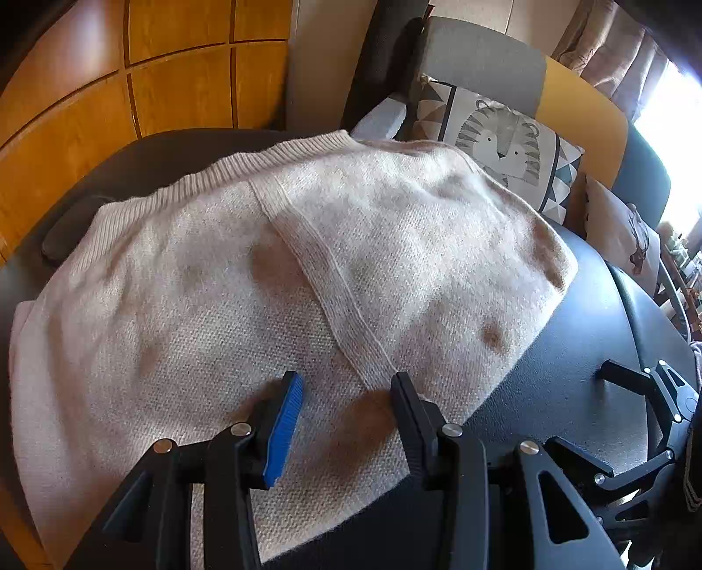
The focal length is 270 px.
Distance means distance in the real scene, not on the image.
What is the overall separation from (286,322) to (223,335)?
30 millimetres

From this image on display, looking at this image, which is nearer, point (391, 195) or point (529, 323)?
point (529, 323)

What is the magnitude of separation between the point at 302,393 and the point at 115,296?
0.119m

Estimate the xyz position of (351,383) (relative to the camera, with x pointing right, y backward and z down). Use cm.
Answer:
(0.3, -11.5, 3.5)

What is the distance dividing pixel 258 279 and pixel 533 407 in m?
0.173

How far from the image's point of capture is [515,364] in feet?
0.446

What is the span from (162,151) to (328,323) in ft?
1.247

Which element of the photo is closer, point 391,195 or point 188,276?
point 188,276

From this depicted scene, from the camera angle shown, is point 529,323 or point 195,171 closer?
point 529,323

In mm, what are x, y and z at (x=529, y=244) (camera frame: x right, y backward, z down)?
(152, -179, -49)

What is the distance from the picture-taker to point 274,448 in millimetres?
71

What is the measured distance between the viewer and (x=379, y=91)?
666 mm

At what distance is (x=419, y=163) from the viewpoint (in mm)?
196

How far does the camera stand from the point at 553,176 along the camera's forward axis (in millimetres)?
505

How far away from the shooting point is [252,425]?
7.7 centimetres

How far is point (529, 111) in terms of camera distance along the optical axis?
497mm

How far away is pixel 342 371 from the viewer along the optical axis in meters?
0.117

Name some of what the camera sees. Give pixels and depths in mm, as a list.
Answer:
- folded beige knit sweater [307, 285]: 132 mm
